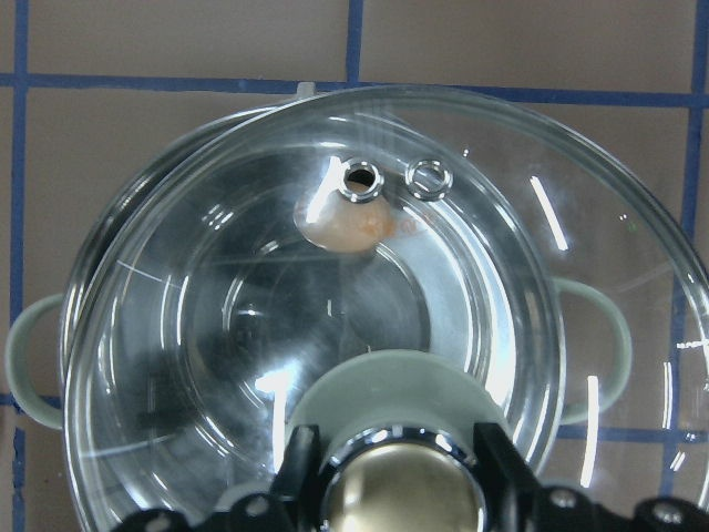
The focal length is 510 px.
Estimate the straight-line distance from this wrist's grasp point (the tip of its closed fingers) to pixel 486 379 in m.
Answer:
0.15

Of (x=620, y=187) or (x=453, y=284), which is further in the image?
(x=453, y=284)

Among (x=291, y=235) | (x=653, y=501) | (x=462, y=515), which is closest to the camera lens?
(x=653, y=501)

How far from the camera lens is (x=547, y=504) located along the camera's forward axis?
4.18 inches

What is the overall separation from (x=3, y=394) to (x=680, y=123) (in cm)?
53.1

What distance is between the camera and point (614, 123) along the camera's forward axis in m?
0.36

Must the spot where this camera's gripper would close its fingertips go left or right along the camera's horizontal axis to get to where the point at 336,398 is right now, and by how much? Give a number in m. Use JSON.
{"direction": "left", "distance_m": 0.018}

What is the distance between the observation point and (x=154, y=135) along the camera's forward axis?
1.211 feet

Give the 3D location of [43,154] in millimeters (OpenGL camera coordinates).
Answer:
(-233, 79, -373)

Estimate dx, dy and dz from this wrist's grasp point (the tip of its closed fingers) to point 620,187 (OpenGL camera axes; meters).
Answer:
(0.097, 0.091, -0.053)

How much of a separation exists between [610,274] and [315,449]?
0.956ft

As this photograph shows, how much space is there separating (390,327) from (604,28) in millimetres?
256

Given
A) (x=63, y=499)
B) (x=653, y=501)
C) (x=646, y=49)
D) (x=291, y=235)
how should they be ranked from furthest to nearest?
(x=63, y=499), (x=646, y=49), (x=291, y=235), (x=653, y=501)

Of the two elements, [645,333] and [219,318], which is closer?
[219,318]

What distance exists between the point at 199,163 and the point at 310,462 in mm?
132

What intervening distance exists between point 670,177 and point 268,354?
0.30 meters

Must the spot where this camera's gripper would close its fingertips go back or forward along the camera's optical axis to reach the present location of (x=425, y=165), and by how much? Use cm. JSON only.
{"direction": "forward", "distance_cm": 9.6}

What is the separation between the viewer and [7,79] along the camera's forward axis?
0.37 m

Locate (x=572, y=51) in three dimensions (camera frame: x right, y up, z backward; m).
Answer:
(0.147, 0.147, -0.356)

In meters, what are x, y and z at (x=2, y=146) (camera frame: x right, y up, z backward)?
(-0.264, 0.085, -0.375)

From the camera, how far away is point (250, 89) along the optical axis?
365mm

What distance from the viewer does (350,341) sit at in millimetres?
321

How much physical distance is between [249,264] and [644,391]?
291mm

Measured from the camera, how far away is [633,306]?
363 mm

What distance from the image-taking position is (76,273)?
0.27 meters

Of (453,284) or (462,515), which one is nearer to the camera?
(462,515)

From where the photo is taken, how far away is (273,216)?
11.44 inches
